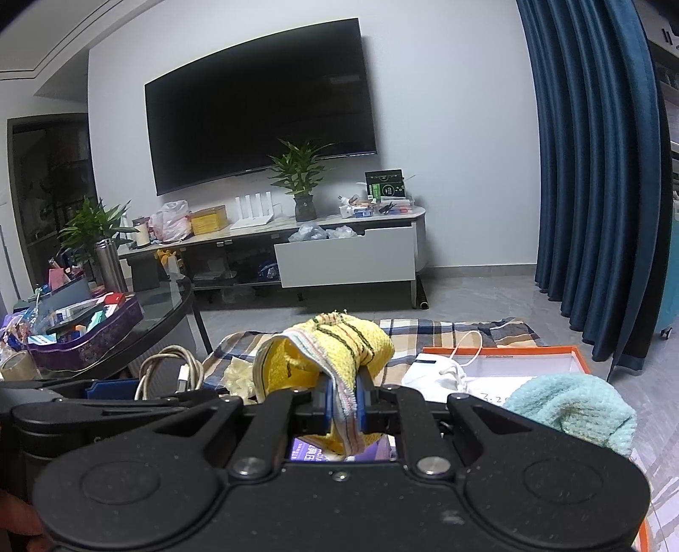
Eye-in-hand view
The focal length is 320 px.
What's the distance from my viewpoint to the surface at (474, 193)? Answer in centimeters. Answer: Roughly 152.3 cm.
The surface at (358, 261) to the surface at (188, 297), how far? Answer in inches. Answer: Best guess: 29.6 in.
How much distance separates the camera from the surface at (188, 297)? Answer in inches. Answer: Close to 29.0 in.
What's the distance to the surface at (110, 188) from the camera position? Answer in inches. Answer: Somewhere near 71.4 in.
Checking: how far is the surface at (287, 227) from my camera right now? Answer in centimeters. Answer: Maybe 142.2 cm.
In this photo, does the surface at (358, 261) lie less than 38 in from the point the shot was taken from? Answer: no
